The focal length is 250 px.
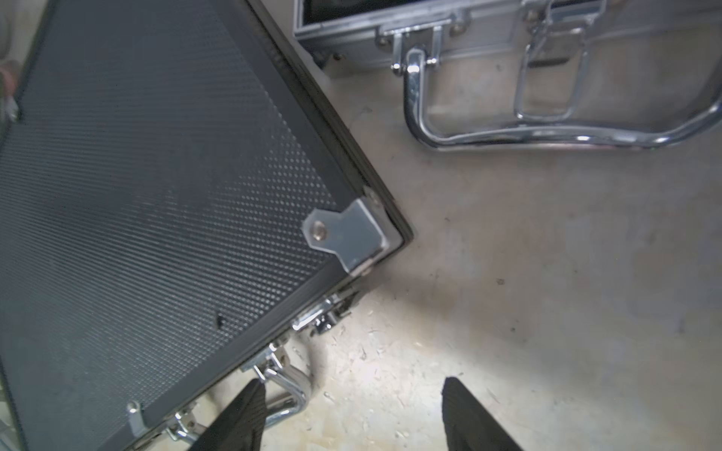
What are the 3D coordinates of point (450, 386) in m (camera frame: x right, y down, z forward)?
(0.032, 0.048, 0.086)

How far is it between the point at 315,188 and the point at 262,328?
52 mm

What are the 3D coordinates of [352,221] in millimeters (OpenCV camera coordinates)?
(-1, -4, 75)

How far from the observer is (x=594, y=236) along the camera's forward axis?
10.1 centimetres

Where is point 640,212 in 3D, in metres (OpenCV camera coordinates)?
(0.108, -0.008, 0.096)

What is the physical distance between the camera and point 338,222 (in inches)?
3.02

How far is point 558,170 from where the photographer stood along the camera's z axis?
10.4 cm

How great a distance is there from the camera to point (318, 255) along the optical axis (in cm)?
8.2

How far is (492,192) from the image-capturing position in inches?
4.49

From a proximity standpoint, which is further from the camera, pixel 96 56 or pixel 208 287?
pixel 96 56

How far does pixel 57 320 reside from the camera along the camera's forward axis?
153 mm

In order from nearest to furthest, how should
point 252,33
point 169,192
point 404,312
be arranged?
point 252,33
point 169,192
point 404,312

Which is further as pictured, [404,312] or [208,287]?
[404,312]

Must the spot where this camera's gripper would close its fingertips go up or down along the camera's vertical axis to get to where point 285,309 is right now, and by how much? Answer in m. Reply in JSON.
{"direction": "up", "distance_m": 0.027}

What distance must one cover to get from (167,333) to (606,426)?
0.190m

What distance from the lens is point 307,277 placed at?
0.084 metres

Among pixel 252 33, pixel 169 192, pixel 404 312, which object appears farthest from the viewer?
pixel 404 312

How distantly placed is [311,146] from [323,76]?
0.082 meters

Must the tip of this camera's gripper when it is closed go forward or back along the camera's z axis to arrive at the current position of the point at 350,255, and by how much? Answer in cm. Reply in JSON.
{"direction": "back", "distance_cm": 2.0}

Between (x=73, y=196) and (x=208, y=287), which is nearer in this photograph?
(x=208, y=287)

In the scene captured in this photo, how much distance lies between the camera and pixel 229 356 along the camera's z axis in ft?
0.326

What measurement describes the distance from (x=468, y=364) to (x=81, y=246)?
0.212 metres

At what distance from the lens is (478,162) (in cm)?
11.5

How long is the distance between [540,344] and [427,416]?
64mm

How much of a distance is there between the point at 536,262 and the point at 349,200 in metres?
0.089

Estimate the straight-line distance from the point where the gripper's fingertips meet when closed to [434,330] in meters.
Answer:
0.051

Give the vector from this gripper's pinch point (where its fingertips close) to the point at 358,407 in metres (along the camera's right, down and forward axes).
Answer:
(0.001, 0.042, 0.050)
